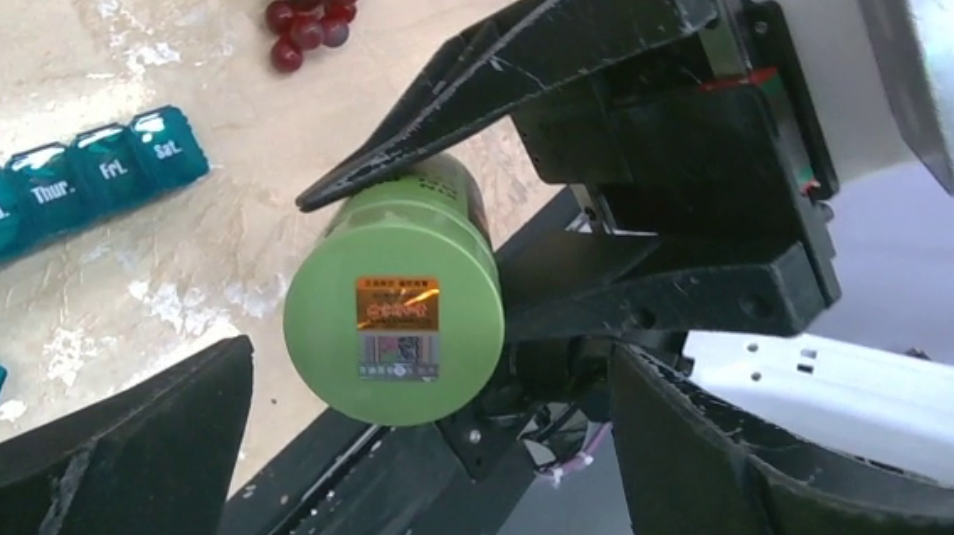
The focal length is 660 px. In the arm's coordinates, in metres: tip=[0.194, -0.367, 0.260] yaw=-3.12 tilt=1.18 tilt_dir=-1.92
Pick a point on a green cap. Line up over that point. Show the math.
Green cap: pixel (394, 327)
Going straight down, the gripper lands at: (427, 355)
Gap right in the picture ≈ -0.007 m
Gap up in the picture ≈ 0.006 m
Picture right, in the arm's axes = (cos(yaw), sin(yaw)) = (cos(-3.12), sin(-3.12)) = (-1.000, -0.022)
Picture up, in the arm's axes = (-sin(yaw), cos(yaw)) = (0.022, -1.000)
Move = gap right × picture right + gap up × picture up = -0.007 × (-1.000, -0.022) + 0.006 × (0.022, -1.000) = (0.007, -0.006) m
New position = tip + move = (0.194, -0.367) + (0.007, -0.006) = (0.201, -0.373) m
Distance to move = √(0.007² + (-0.006)²) = 0.009 m
Lined up already (within 0.02 m)? 0.009 < 0.02, so yes
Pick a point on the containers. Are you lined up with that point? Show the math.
Containers: pixel (68, 184)
Going straight down, the gripper lands at: (427, 355)
Gap right in the picture ≈ -0.034 m
Gap up in the picture ≈ 0.082 m
Picture right, in the arm's axes = (cos(yaw), sin(yaw)) = (cos(-3.12), sin(-3.12)) = (-1.000, -0.022)
Picture up, in the arm's axes = (-sin(yaw), cos(yaw)) = (0.022, -1.000)
Move = gap right × picture right + gap up × picture up = -0.034 × (-1.000, -0.022) + 0.082 × (0.022, -1.000) = (0.036, -0.081) m
New position = tip + move = (0.194, -0.367) + (0.036, -0.081) = (0.230, -0.448) m
Distance to move = √(0.036² + (-0.081)²) = 0.089 m
Lined up (within 0.02 m)? 0.089 ≥ 0.02, so no
